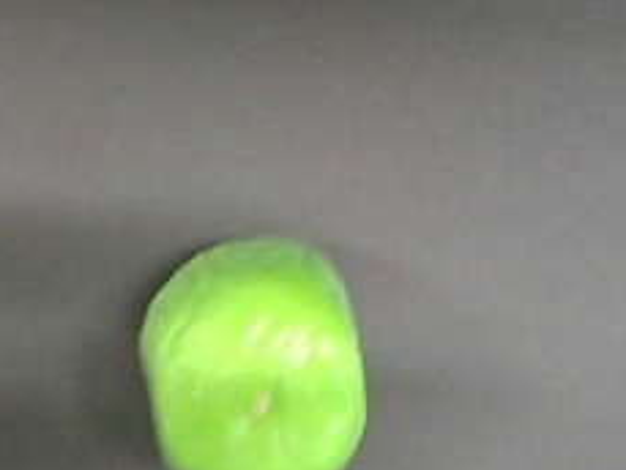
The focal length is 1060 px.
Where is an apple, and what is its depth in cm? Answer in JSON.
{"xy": [250, 372], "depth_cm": 28.2}
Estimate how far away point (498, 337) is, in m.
0.353
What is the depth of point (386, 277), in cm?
35.2
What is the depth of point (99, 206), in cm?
35.2
